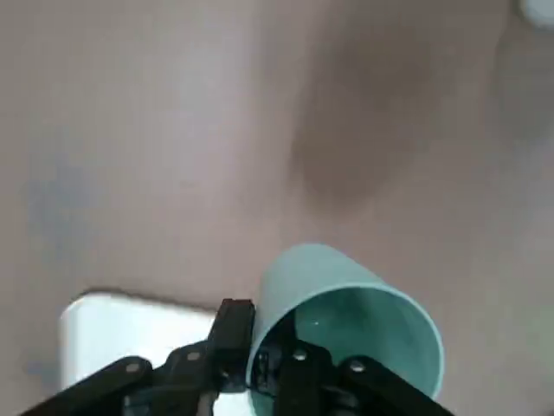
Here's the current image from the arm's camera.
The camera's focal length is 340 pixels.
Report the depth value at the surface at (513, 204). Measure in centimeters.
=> about 29.5 cm
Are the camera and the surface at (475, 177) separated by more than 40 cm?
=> no
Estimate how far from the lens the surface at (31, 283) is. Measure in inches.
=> about 12.5 in
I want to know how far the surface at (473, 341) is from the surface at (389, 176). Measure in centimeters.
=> about 22.4 cm
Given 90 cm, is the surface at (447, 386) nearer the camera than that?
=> yes
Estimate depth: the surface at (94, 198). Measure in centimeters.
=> about 28.3 cm
